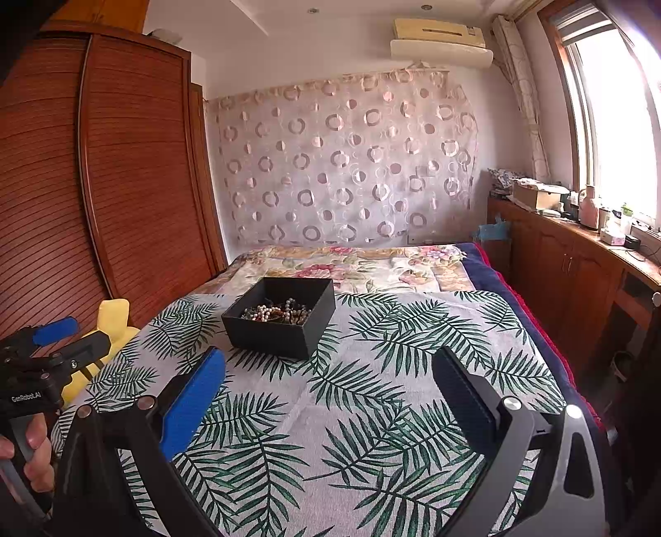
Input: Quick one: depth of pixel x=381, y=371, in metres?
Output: Roughly 0.286 m
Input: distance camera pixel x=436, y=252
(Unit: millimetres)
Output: Roughly 1371 mm
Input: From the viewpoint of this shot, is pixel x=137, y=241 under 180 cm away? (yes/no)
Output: Yes
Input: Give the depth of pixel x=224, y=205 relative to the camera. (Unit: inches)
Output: Roughly 89.4 in
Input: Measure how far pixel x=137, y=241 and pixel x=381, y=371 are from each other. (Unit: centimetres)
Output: Roughly 110.3 cm
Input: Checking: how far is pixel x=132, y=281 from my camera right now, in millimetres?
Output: Roughly 840 mm
